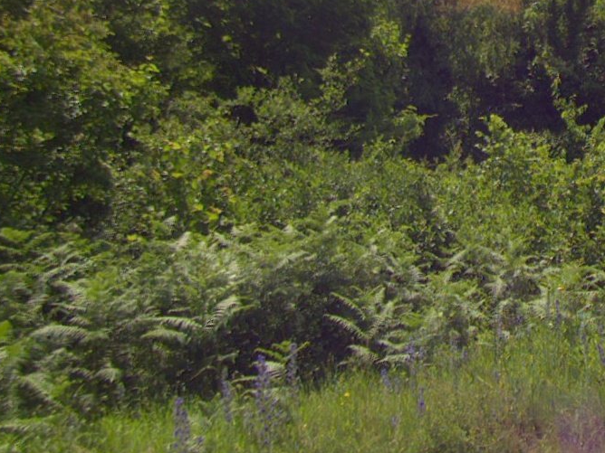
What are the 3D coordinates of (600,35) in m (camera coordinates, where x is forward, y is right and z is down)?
(44.43, 15.39, -9.48)

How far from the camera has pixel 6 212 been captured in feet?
29.6

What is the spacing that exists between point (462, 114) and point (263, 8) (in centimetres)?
3169

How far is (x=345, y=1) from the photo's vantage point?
53.4ft

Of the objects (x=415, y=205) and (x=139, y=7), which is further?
(x=139, y=7)

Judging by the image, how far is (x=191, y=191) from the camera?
30.1 ft

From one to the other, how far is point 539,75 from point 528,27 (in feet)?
8.88

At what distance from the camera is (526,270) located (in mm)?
9182

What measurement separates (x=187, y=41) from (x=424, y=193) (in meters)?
8.71

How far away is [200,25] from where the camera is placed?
15.9m

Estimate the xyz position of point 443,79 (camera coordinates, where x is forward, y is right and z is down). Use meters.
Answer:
(41.83, 6.62, -6.69)

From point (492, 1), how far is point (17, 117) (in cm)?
3624

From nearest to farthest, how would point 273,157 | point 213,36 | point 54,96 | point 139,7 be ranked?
point 54,96 → point 273,157 → point 139,7 → point 213,36

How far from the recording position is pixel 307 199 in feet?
32.3

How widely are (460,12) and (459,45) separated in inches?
63.9

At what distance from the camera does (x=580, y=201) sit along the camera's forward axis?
34.7ft

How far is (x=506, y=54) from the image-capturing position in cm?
4509

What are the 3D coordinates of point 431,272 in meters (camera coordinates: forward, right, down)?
(8.61, 1.24, 0.43)

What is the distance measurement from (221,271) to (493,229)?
4667 millimetres

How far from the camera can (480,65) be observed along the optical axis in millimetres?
43025

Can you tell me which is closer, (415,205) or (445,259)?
(445,259)

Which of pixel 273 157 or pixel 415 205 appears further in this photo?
pixel 273 157

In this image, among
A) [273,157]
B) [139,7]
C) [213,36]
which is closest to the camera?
[273,157]
